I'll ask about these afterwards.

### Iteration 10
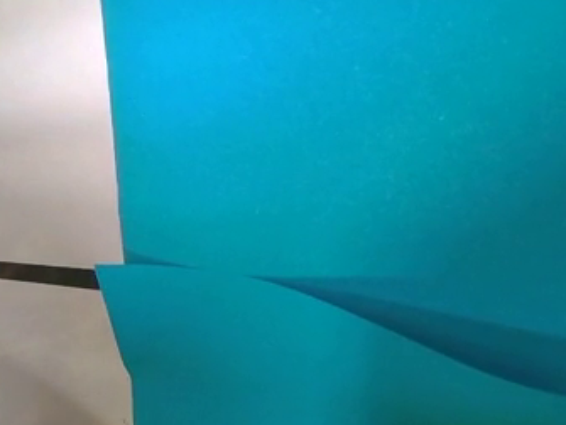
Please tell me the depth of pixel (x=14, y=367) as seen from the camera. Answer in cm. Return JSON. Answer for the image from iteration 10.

{"value_cm": 15.8}


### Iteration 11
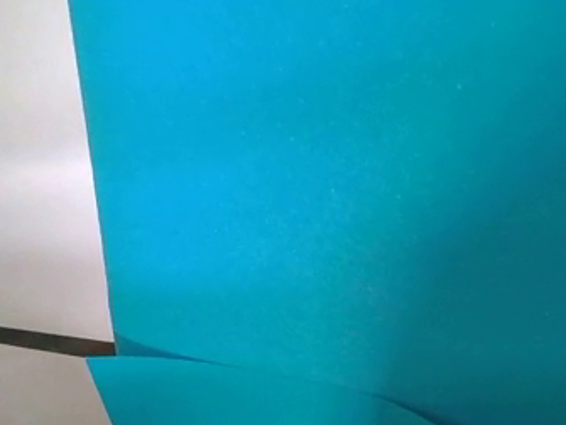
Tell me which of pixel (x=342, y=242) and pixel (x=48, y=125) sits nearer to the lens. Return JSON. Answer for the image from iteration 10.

{"value": "pixel (x=342, y=242)"}


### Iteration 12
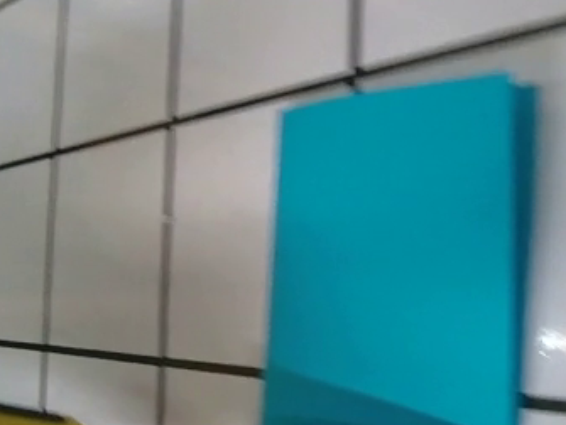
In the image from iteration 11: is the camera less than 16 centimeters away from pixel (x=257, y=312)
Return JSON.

{"value": true}

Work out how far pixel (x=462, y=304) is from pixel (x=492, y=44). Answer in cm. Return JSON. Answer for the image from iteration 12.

{"value_cm": 7.4}

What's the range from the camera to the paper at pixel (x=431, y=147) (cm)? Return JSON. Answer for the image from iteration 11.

{"value_cm": 7.9}

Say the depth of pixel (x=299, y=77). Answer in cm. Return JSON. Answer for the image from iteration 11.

{"value_cm": 8.9}

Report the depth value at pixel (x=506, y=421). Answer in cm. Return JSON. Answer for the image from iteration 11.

{"value_cm": 7.8}

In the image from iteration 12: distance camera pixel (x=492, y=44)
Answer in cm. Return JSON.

{"value_cm": 18.6}

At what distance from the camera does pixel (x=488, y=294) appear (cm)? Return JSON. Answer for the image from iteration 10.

{"value_cm": 7.7}

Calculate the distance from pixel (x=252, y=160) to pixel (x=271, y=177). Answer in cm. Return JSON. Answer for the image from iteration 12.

{"value_cm": 1.3}

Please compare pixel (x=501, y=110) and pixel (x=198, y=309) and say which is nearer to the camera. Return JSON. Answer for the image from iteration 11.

{"value": "pixel (x=501, y=110)"}

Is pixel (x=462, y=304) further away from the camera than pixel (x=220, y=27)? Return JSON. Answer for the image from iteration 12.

{"value": false}

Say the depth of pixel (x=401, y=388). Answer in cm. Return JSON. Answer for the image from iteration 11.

{"value_cm": 8.7}

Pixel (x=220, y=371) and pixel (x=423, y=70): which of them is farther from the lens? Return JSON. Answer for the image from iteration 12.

{"value": "pixel (x=220, y=371)"}

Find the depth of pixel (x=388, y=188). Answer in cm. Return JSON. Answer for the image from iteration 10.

{"value_cm": 8.3}

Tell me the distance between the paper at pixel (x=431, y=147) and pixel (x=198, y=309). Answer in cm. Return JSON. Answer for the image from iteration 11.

{"value_cm": 5.0}

